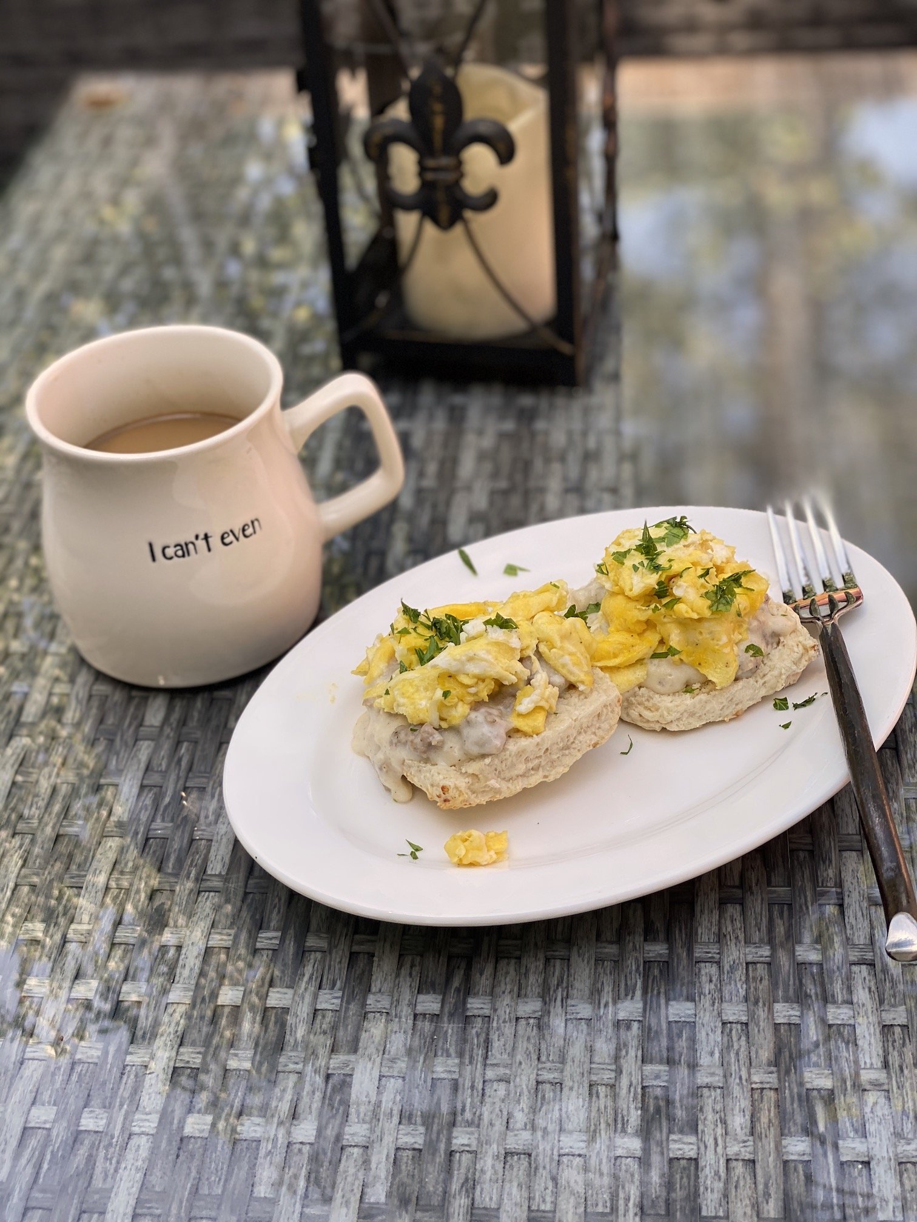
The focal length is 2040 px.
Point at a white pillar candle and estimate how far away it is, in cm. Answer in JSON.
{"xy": [497, 230], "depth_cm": 86.0}
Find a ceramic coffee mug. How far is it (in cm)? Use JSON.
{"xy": [191, 506], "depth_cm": 70.7}
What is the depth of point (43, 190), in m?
1.085
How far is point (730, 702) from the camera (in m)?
0.685
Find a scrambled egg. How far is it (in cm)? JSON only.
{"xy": [481, 657], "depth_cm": 65.2}
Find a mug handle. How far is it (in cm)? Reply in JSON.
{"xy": [382, 437], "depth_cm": 76.5}
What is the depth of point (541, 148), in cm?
84.3
